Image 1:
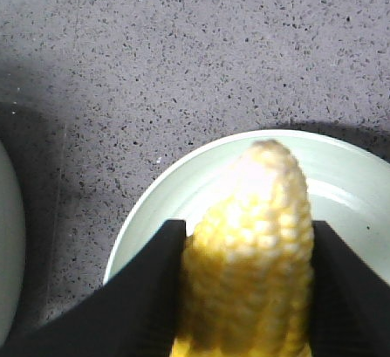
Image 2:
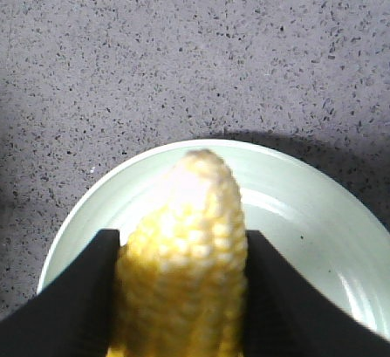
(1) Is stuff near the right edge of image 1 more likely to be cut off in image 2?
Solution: no
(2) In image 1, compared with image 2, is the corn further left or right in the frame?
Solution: right
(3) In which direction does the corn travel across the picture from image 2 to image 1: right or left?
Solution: right
